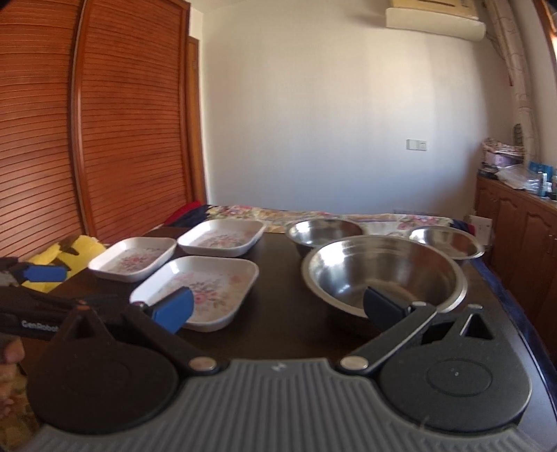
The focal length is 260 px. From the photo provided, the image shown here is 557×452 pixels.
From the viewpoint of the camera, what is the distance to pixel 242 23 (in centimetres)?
187.1

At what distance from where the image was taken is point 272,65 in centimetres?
195.5

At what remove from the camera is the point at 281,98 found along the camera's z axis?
6.676 ft

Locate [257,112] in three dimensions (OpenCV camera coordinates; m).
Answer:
(-0.200, -1.033, 2.127)

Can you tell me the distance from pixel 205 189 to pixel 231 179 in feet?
0.913

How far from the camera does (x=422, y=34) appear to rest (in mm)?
1496

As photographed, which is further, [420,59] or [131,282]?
[420,59]

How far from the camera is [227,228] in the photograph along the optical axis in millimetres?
515

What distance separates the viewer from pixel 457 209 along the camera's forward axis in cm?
188.8

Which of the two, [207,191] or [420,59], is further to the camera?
[207,191]

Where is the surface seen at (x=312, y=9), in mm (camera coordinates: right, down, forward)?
(290, -1983, 1681)

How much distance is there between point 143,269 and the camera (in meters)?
0.329

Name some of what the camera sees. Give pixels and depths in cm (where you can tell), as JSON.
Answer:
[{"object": "big bowl", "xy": [383, 275], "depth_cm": 30.4}, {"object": "largest plate", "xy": [198, 289]}, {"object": "small bowl", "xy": [447, 242], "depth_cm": 38.4}]

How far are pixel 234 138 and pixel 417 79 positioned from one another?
5.668 ft

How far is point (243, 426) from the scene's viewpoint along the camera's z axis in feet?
0.124

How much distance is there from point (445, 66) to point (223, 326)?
2470 millimetres

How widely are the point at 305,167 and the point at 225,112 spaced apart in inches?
36.08
